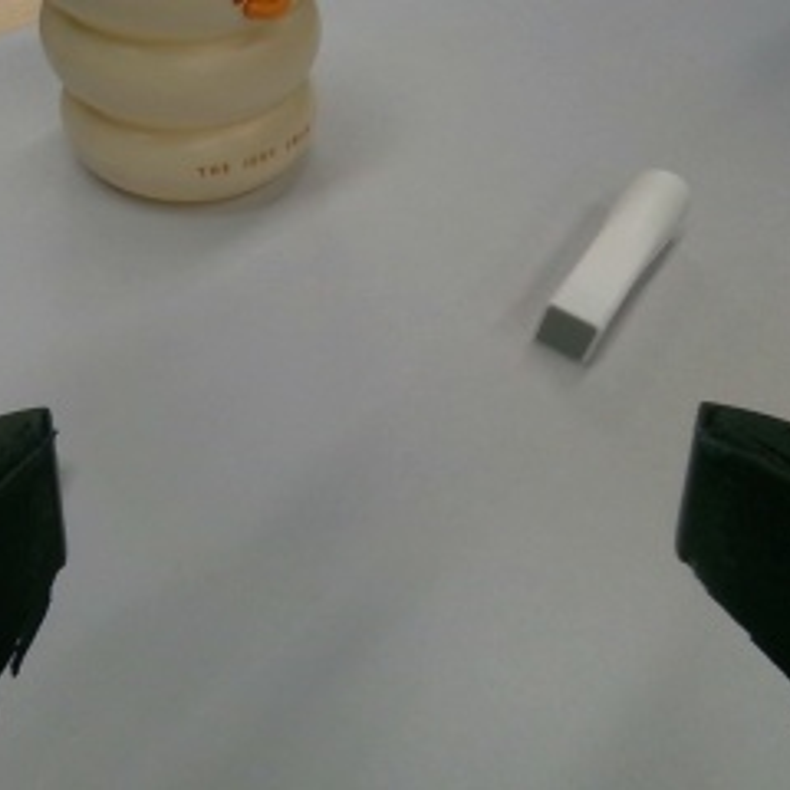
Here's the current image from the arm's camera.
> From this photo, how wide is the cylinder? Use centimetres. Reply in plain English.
I'd put it at 2.3 centimetres.
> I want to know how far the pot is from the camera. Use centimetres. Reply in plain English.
23.9 centimetres or so.
